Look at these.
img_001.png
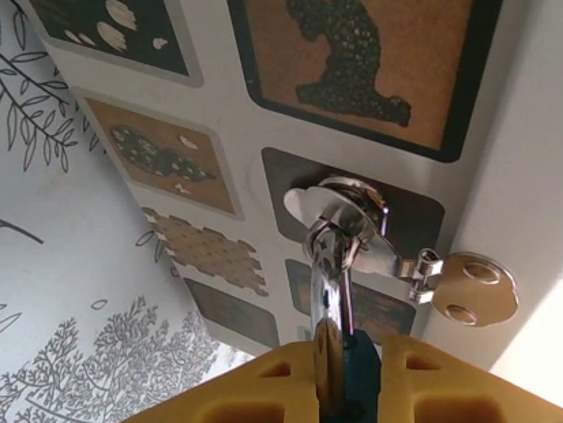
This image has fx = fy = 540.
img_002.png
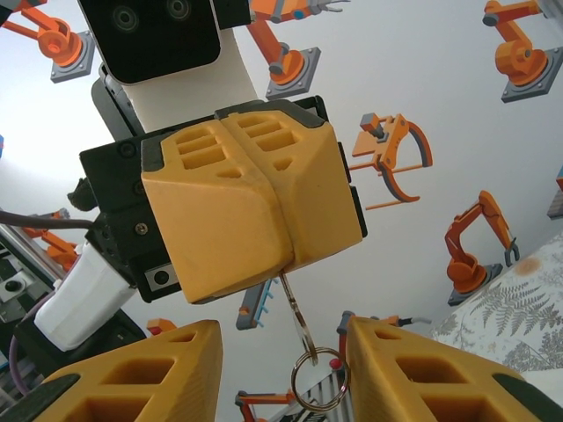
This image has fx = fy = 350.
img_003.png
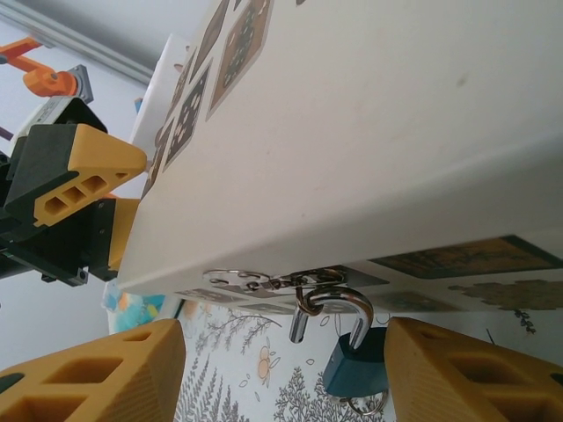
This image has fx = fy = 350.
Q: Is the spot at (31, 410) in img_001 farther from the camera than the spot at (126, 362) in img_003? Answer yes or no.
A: yes
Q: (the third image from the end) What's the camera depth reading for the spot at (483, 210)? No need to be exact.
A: 3 in
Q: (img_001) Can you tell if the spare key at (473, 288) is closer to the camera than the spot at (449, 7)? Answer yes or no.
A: no
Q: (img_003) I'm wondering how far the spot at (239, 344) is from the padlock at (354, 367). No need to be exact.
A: 5 in
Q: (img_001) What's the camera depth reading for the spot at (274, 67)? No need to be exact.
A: 3 in
